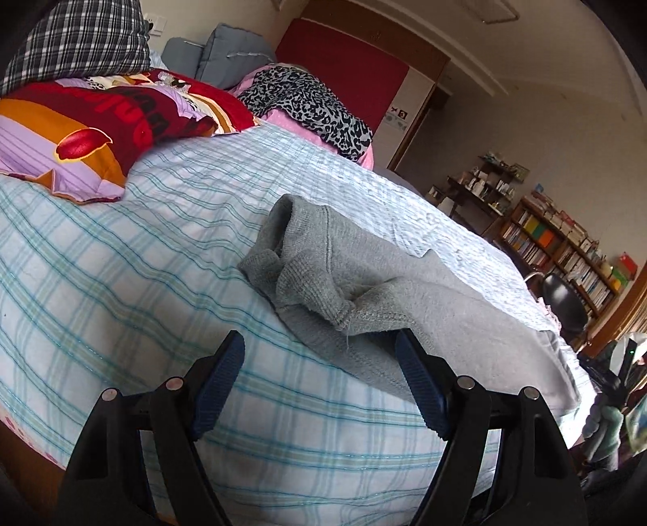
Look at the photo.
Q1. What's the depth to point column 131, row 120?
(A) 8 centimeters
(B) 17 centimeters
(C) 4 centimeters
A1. B

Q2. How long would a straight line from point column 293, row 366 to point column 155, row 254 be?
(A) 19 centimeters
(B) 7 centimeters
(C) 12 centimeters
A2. C

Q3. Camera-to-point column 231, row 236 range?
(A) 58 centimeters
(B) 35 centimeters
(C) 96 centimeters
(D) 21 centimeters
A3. D

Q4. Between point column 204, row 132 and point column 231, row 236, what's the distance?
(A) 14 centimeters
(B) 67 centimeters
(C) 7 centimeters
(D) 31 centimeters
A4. D

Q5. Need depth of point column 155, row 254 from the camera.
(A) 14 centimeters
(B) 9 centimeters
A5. A

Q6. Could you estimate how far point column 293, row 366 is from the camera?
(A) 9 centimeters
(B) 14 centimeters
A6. B

